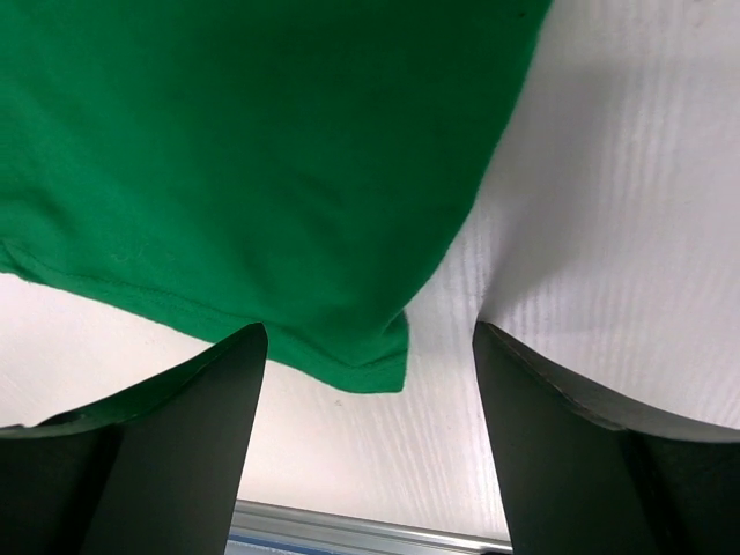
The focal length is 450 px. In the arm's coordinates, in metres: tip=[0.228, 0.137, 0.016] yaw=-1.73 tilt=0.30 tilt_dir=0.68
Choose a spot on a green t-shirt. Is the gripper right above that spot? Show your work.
Green t-shirt: pixel (224, 164)
Spot straight below the gripper: (369, 329)
Error right in the picture ≈ -0.043 m
Error up in the picture ≈ 0.053 m
Picture right, in the arm's axes = (cos(yaw), sin(yaw)) = (cos(-1.73), sin(-1.73)) = (-0.159, -0.987)
Picture up, in the arm's axes = (-sin(yaw), cos(yaw)) = (0.987, -0.159)
Move = error right × picture right + error up × picture up = -0.043 × (-0.159, -0.987) + 0.053 × (0.987, -0.159) = (0.059, 0.034) m
Target = tip + move = (0.228, 0.137) + (0.059, 0.034) = (0.287, 0.171) m
Length of the move = √(0.059² + 0.034²) = 0.068 m
Lined up (within 0.02 m)? 0.068 ≥ 0.02, so no
